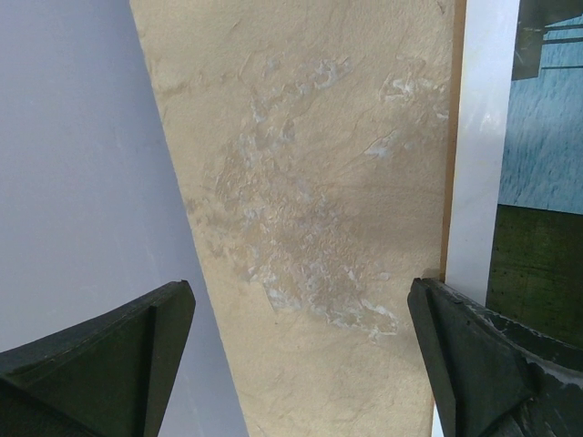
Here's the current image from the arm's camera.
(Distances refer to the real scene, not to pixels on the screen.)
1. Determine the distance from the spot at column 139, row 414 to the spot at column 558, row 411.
~100 mm.
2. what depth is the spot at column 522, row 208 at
~115 mm.
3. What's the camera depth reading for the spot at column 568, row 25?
~98 mm.
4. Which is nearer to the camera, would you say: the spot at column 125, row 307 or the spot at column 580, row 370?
The spot at column 580, row 370.
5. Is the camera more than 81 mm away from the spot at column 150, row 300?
Yes.
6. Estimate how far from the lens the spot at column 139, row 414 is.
~108 mm.
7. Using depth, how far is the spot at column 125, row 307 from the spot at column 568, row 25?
~144 mm.
